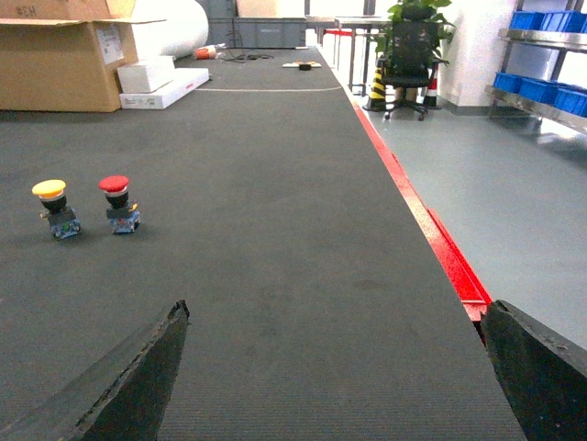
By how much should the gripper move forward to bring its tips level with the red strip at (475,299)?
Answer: Roughly 25.7cm ahead of the tips.
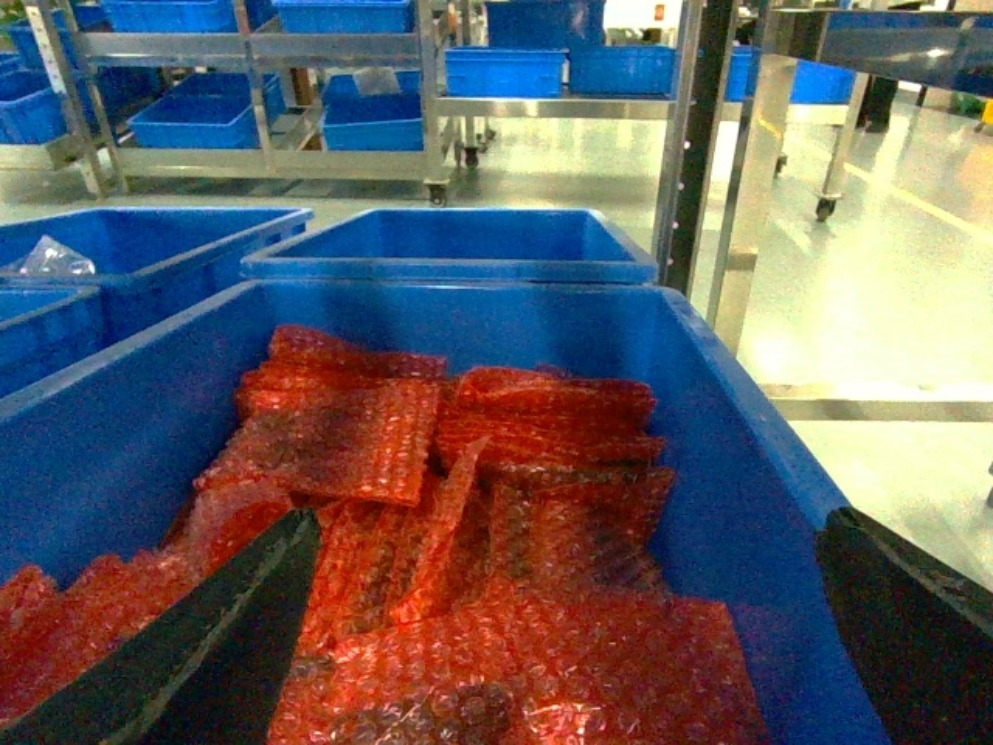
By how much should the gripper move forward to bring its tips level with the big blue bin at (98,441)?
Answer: Roughly 18.3cm ahead of the tips.
